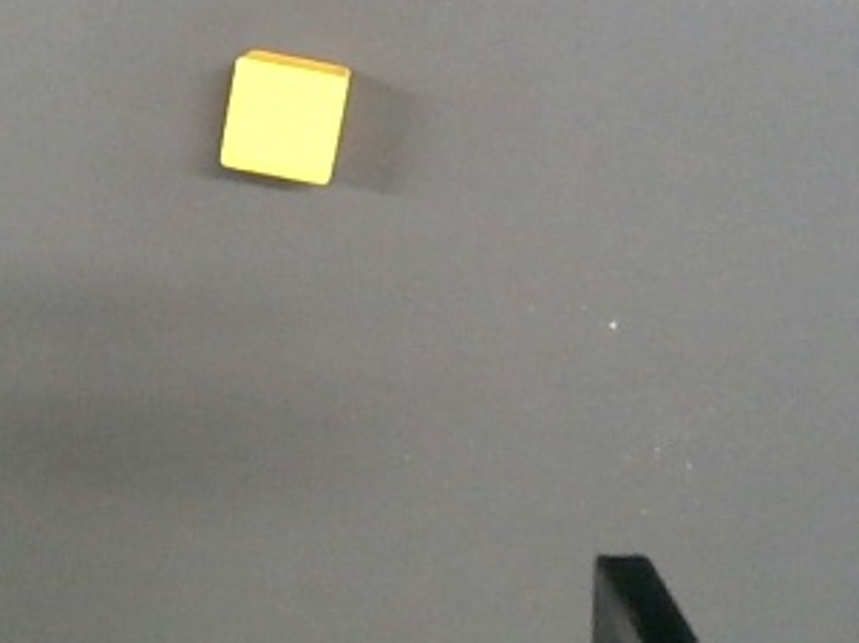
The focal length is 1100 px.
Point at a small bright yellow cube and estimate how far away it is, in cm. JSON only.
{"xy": [287, 106], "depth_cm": 48.6}
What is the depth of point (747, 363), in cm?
55.0
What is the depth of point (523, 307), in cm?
55.0
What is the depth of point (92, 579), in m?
0.588
